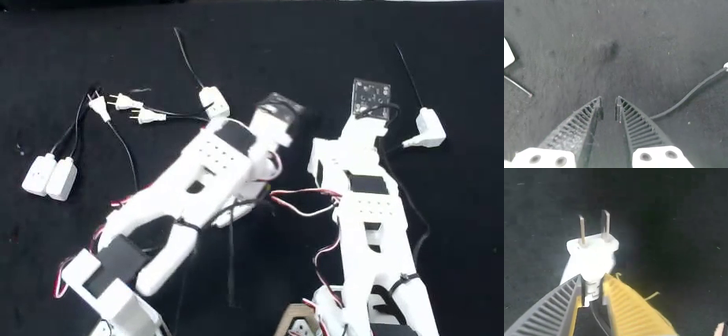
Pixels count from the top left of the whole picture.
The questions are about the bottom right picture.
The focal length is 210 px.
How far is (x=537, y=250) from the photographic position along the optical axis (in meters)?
0.16

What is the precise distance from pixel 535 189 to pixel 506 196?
0.02 metres

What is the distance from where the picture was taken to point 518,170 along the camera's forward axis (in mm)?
141

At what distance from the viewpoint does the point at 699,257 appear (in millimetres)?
176

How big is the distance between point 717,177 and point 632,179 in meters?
0.06

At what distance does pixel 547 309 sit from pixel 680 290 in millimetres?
129

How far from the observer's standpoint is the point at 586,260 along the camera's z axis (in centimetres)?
12.1

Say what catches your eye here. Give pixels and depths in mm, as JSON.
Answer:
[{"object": "white two-prong plug", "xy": [591, 252], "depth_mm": 120}]

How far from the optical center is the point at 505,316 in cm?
18.2

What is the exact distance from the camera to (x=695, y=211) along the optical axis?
0.529 feet

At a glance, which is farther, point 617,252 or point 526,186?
point 617,252

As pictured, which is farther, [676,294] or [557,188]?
[676,294]

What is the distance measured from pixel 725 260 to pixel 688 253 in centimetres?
3.3

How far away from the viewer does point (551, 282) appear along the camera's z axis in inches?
6.85

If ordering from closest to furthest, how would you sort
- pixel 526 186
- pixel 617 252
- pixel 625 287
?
pixel 625 287 → pixel 526 186 → pixel 617 252

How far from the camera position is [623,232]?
0.16 m

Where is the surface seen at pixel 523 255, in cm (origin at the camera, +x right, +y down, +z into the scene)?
(-7.4, 0.3, 16.3)

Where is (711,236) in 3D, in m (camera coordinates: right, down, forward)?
(0.077, -0.012, 0.170)
